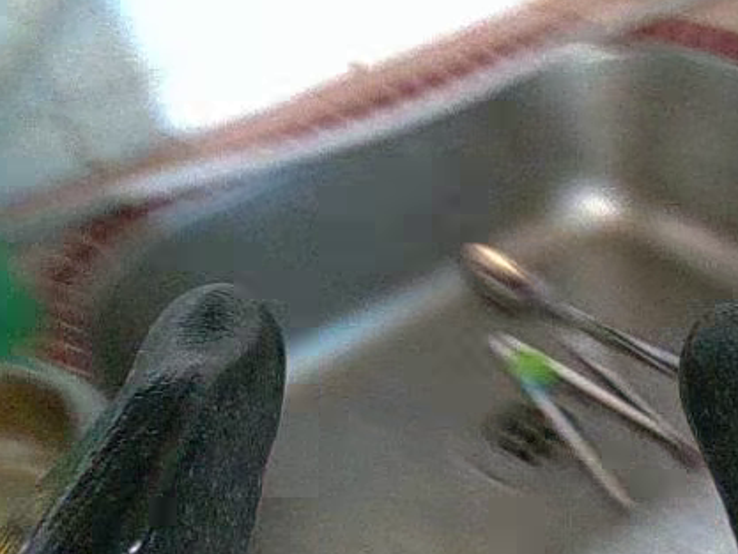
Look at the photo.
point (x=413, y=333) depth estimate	50 cm
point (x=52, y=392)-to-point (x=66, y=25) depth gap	17 cm
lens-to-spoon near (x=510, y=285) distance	51 cm
